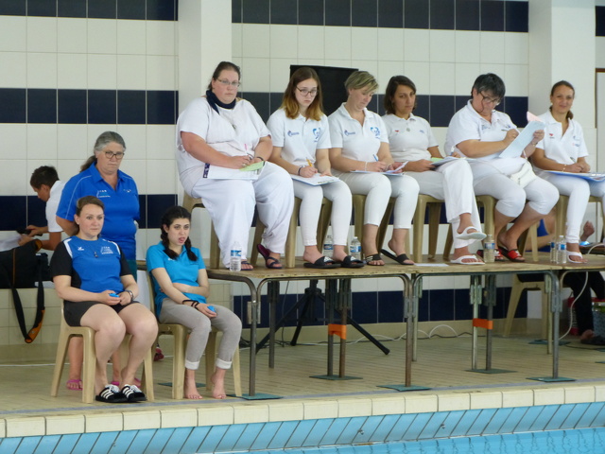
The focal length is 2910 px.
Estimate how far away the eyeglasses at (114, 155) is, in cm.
1831.9
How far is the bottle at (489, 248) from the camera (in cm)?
2019.8
